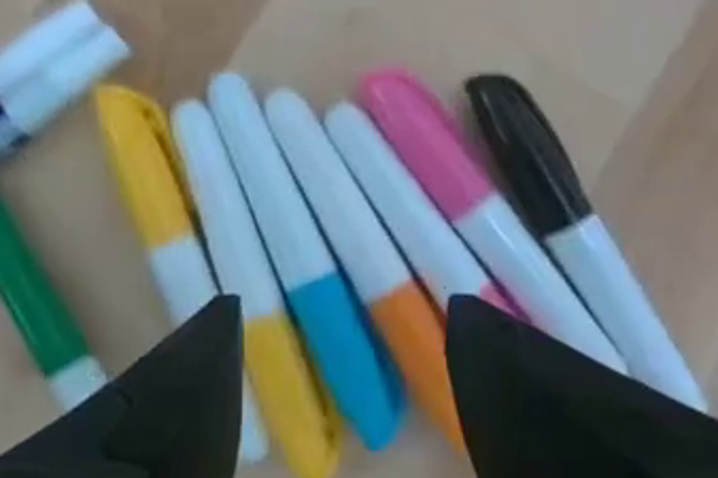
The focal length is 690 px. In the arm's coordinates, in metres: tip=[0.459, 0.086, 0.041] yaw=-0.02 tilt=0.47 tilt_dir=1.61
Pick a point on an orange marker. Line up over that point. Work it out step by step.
Orange marker: pixel (406, 315)
Going straight down, the gripper lands at: (332, 305)
Gap right in the image ≈ 0.015 m
Gap up in the image ≈ -0.003 m
Image right, in the arm's axes = (cos(yaw), sin(yaw)) = (cos(-0.02), sin(-0.02)) = (1.000, -0.020)
Image up, in the arm's axes = (-sin(yaw), cos(yaw)) = (0.020, 1.000)
Move = gap right * image right + gap up * image up = 0.015 * (1.000, -0.020) + (-0.003) * (0.020, 1.000) = (0.015, -0.003) m
New position = tip + move = (0.459, 0.086) + (0.015, -0.003) = (0.474, 0.083) m
Length of the move = sqrt(0.015^2 + (-0.003)^2) = 0.015 m
Lined up already (within 0.02 m)? 0.015 < 0.02, so yes
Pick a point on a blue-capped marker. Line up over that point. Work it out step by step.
Blue-capped marker: pixel (357, 374)
Going straight down, the gripper lands at: (332, 305)
Gap right in the image ≈ 0.005 m
Gap up in the image ≈ -0.015 m
Image right, in the arm's axes = (cos(yaw), sin(yaw)) = (cos(-0.02), sin(-0.02)) = (1.000, -0.020)
Image up, in the arm's axes = (-sin(yaw), cos(yaw)) = (0.020, 1.000)
Move = gap right * image right + gap up * image up = 0.005 * (1.000, -0.020) + (-0.015) * (0.020, 1.000) = (0.005, -0.015) m
New position = tip + move = (0.459, 0.086) + (0.005, -0.015) = (0.464, 0.071) m
Length of the move = sqrt(0.005^2 + (-0.015)^2) = 0.016 m
Lined up already (within 0.02 m)? 0.016 < 0.02, so yes
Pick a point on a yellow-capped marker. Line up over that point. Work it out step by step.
Yellow-capped marker: pixel (132, 120)
Going straight down, the gripper lands at: (332, 305)
Gap right in the image ≈ -0.045 m
Gap up in the image ≈ 0.041 m
Image right, in the arm's axes = (cos(yaw), sin(yaw)) = (cos(-0.02), sin(-0.02)) = (1.000, -0.020)
Image up, in the arm's axes = (-sin(yaw), cos(yaw)) = (0.020, 1.000)
Move = gap right * image right + gap up * image up = -0.045 * (1.000, -0.020) + 0.041 * (0.020, 1.000) = (-0.044, 0.042) m
New position = tip + move = (0.459, 0.086) + (-0.044, 0.042) = (0.415, 0.128) m
Length of the move = sqrt((-0.044)^2 + 0.042^2) = 0.061 m
Lined up already (within 0.02 m)? 0.061 >= 0.02, so no
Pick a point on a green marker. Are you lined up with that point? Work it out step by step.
Green marker: pixel (32, 302)
Going straight down, the gripper lands at: (332, 305)
Gap right in the image ≈ -0.067 m
Gap up in the image ≈ 0.000 m
Image right, in the arm's axes = (cos(yaw), sin(yaw)) = (cos(-0.02), sin(-0.02)) = (1.000, -0.020)
Image up, in the arm's axes = (-sin(yaw), cos(yaw)) = (0.020, 1.000)
Move = gap right * image right + gap up * image up = -0.067 * (1.000, -0.020) + 0.000 * (0.020, 1.000) = (-0.067, 0.001) m
New position = tip + move = (0.459, 0.086) + (-0.067, 0.001) = (0.392, 0.087) m
Length of the move = sqrt((-0.067)^2 + 0.001^2) = 0.067 m
Lined up (within 0.02 m)? 0.067 >= 0.02, so no
